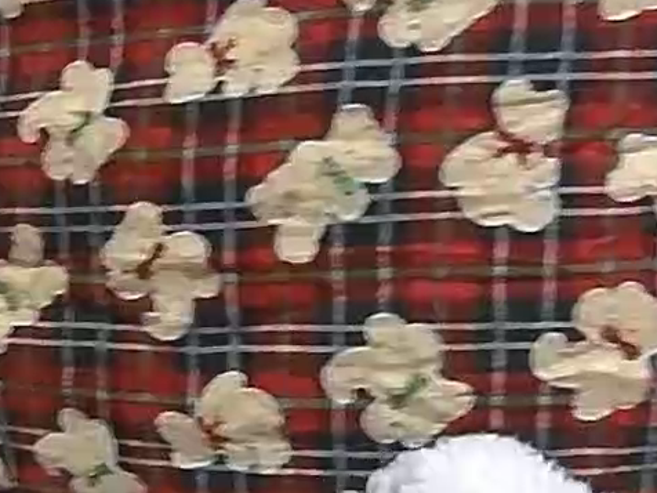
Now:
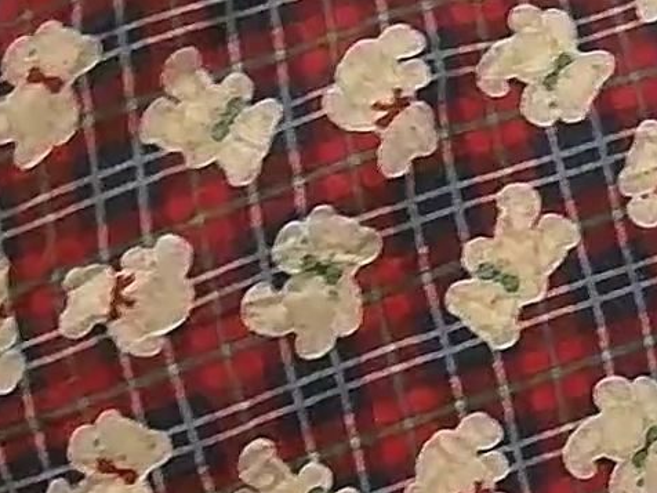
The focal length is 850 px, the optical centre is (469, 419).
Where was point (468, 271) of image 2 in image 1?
out of view
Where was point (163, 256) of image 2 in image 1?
out of view
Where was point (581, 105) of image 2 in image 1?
out of view
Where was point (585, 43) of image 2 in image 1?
out of view
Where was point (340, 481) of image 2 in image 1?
out of view
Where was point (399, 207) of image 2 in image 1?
out of view
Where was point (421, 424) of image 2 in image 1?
out of view
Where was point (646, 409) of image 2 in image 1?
out of view
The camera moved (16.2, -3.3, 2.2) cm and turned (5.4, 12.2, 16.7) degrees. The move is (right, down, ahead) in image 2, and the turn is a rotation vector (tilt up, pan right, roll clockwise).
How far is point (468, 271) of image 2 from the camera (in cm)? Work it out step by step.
In image 1: out of view, so can't triangulate
Depth by eye ≈ 44.8 cm
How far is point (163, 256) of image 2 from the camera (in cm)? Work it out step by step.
In image 1: out of view, so can't triangulate
Depth by eye ≈ 41.2 cm
